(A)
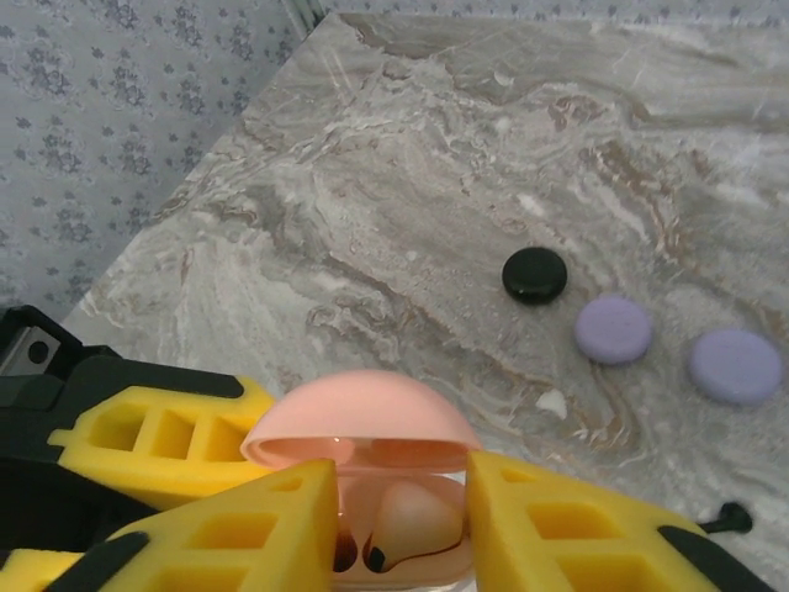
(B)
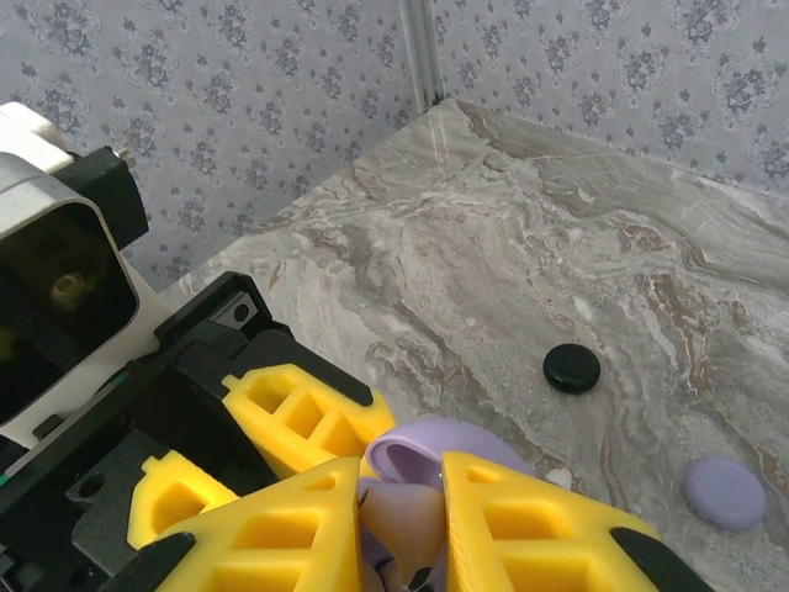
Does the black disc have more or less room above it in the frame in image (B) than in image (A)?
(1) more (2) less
1

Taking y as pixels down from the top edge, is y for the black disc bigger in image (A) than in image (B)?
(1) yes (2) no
2

